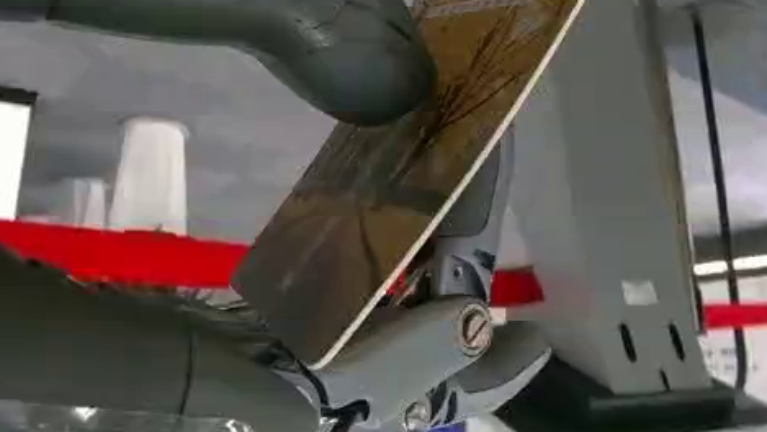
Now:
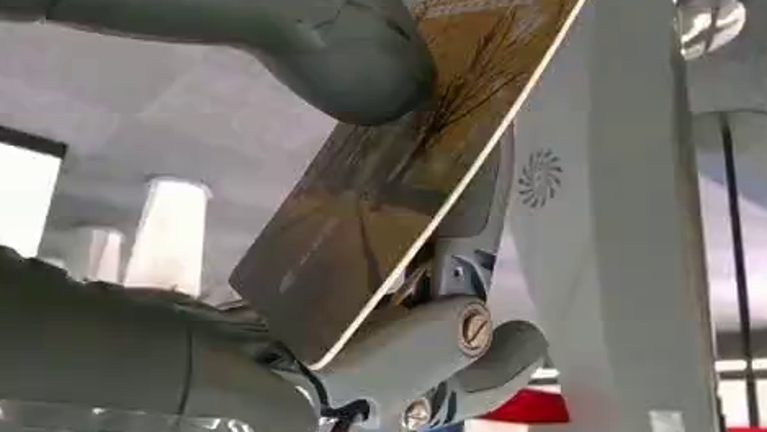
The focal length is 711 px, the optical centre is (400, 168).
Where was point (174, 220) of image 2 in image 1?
[152, 161]
